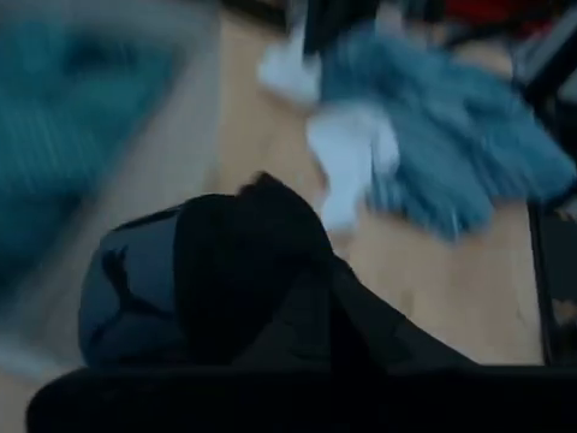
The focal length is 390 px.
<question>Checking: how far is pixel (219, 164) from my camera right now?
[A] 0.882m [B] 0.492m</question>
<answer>[B]</answer>
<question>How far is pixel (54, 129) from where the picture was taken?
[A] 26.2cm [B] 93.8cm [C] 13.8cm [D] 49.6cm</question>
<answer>[A]</answer>
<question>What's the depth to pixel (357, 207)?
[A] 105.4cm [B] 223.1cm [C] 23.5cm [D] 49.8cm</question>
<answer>[D]</answer>
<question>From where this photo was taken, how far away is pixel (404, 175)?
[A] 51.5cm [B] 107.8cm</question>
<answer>[A]</answer>
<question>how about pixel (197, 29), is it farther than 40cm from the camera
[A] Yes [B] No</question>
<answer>[B]</answer>
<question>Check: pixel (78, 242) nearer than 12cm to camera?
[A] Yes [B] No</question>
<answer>[B]</answer>
